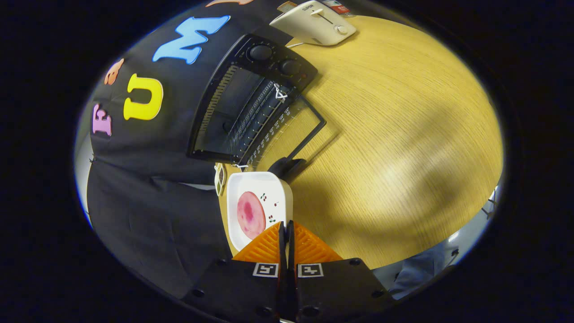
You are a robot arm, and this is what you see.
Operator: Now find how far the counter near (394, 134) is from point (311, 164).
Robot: 14.6 cm
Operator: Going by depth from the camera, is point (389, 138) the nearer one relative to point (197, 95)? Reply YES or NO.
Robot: YES
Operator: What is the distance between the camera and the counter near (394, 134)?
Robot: 15.3 cm
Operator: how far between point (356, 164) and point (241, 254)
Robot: 18.5 cm
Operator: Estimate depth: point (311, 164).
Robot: 24.5 cm
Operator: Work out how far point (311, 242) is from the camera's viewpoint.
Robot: 9.7 cm
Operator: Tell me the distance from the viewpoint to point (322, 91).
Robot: 24.2 cm
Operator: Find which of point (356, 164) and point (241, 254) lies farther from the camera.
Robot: Point (356, 164)
